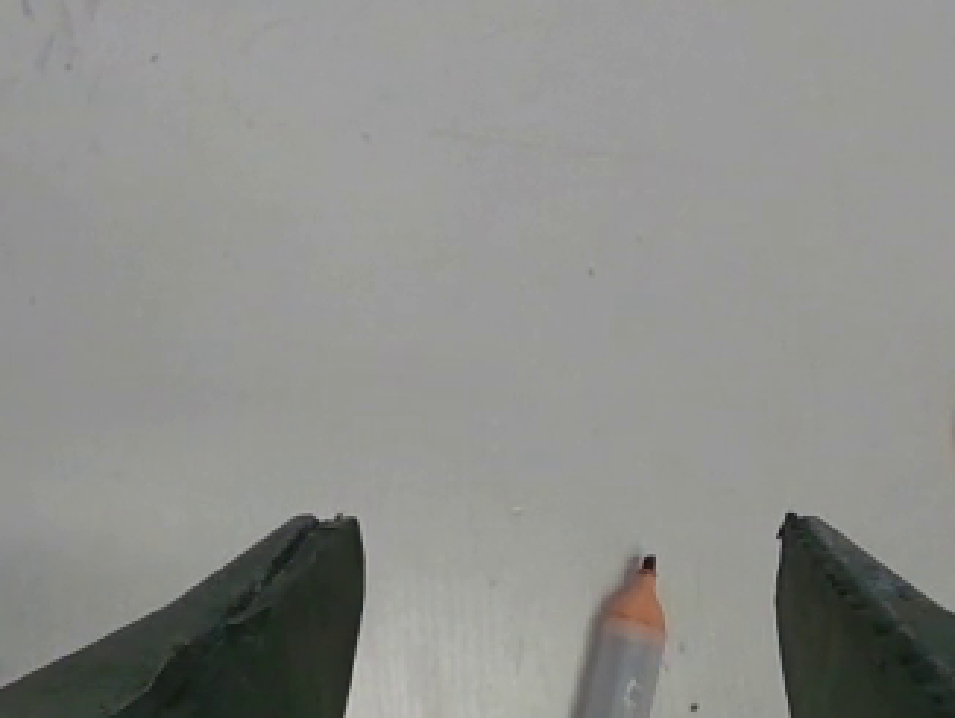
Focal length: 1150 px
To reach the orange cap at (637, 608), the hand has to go right.
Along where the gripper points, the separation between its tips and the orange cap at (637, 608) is twelve centimetres.
